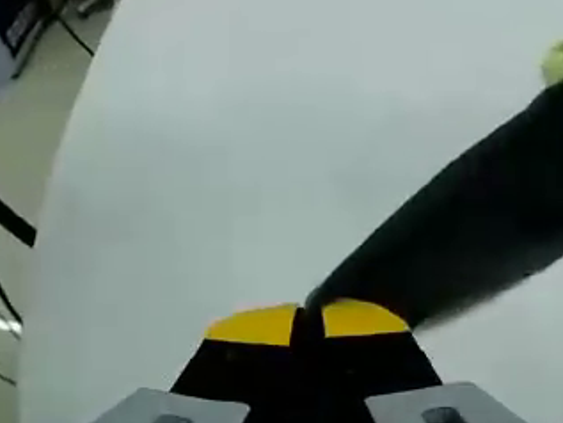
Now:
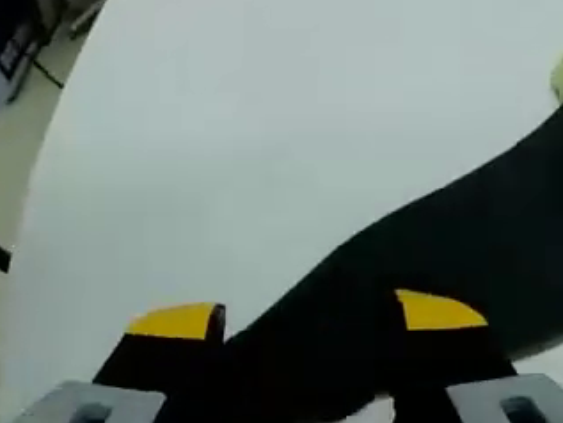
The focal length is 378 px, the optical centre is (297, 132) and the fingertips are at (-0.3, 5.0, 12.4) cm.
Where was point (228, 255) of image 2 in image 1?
[240, 224]
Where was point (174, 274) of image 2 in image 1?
[193, 245]
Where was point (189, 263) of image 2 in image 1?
[205, 234]
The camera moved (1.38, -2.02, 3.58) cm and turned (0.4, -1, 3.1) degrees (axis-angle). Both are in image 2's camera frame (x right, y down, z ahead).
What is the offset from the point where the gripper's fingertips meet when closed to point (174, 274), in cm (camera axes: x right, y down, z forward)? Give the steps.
Same point in image 1: (193, 245)
Lens distortion: too large to triangulate
Depth by eye ≈ 18.6 cm
Right of the camera ≈ -6.6 cm
Down from the camera ≈ 7.7 cm
Offset = (right, down, depth) - fingertips = (-6.6, 7.7, 18.6) - (-0.3, 5.0, 12.4) = (-6.3, 2.7, 6.2) cm
Between the fingers? no
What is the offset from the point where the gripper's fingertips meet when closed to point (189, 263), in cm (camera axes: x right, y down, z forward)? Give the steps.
Same point in image 1: (205, 234)
Lens distortion: too large to triangulate
Depth by eye ≈ 19.0 cm
Right of the camera ≈ -5.9 cm
Down from the camera ≈ 7.1 cm
Offset = (right, down, depth) - fingertips = (-5.9, 7.1, 19.0) - (-0.3, 5.0, 12.4) = (-5.6, 2.1, 6.6) cm
Between the fingers? no
